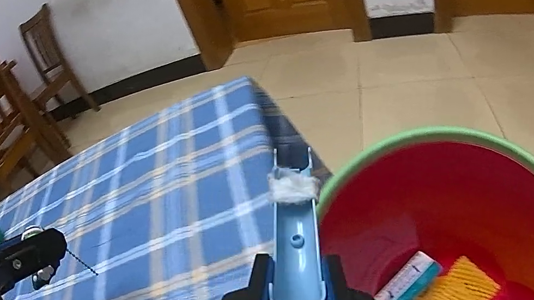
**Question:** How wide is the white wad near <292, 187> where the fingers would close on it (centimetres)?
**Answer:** 2.1 centimetres or so.

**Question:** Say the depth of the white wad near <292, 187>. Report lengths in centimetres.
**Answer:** About 13.6 centimetres.

